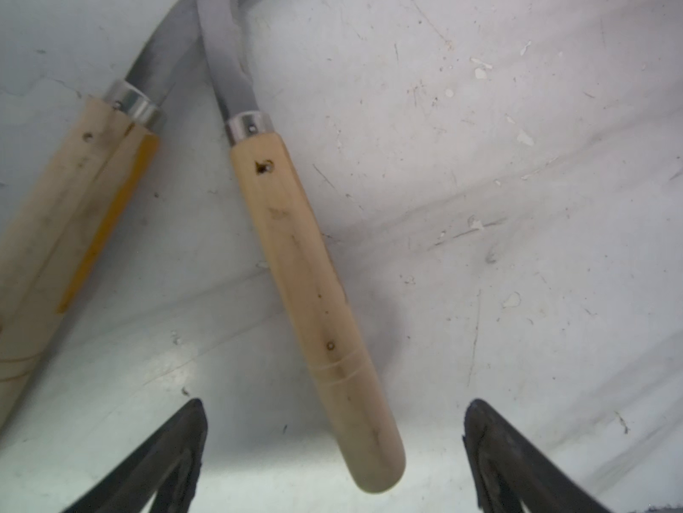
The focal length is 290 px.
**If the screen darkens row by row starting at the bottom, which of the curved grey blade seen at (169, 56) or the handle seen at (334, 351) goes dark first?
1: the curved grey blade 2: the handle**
2

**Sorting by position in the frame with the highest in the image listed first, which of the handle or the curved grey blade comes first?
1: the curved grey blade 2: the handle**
1

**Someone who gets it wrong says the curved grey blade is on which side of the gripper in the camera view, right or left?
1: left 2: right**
2

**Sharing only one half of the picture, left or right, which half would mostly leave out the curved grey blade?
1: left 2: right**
2

